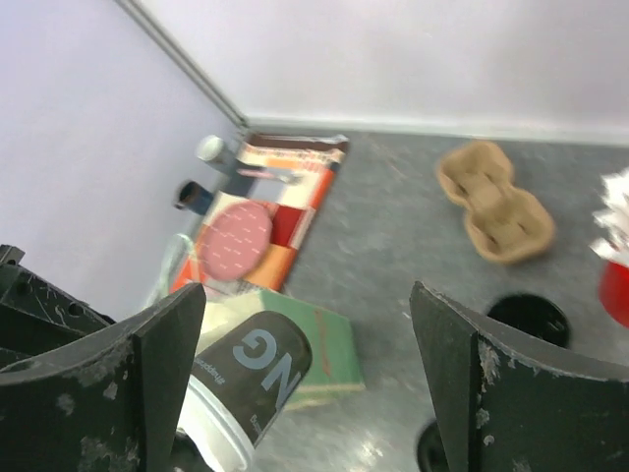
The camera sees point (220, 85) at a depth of 100 centimetres.
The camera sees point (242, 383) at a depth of 25 centimetres.
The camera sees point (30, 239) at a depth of 77 centimetres.
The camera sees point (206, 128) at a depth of 104 centimetres.
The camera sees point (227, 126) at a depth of 109 centimetres.
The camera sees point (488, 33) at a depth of 54 centimetres.
